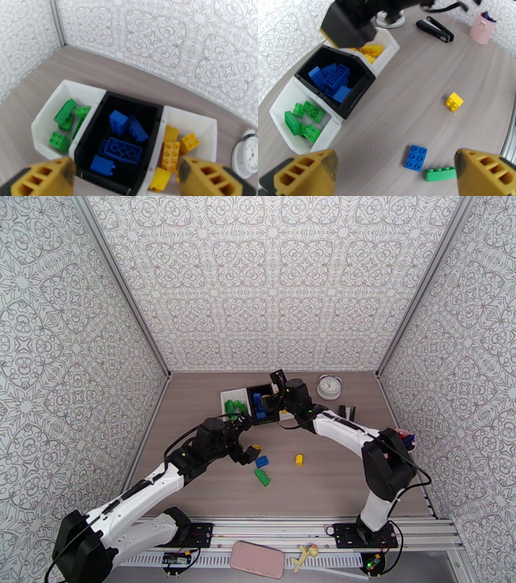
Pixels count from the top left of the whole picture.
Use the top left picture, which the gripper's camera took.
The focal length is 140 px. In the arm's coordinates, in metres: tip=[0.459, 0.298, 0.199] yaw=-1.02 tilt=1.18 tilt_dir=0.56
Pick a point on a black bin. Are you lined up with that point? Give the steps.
Black bin: pixel (131, 99)
Going straight down, the gripper lands at: (131, 183)
Error right in the image ~ 0.003 m
Error up in the image ~ 0.150 m
Image right, in the arm's axes = (cos(yaw), sin(yaw)) = (cos(-1.02), sin(-1.02)) = (0.523, -0.852)
Image up, in the arm's axes = (-sin(yaw), cos(yaw)) = (0.852, 0.523)
Move = error right * image right + error up * image up = 0.003 * (0.523, -0.852) + 0.150 * (0.852, 0.523) = (0.129, 0.076) m
Goal = tip + move = (0.459, 0.298) + (0.129, 0.076) = (0.588, 0.374) m
Distance to move = sqrt(0.129**2 + 0.076**2) = 0.150 m
Lined up (within 0.02 m)? 0.150 >= 0.02, so no
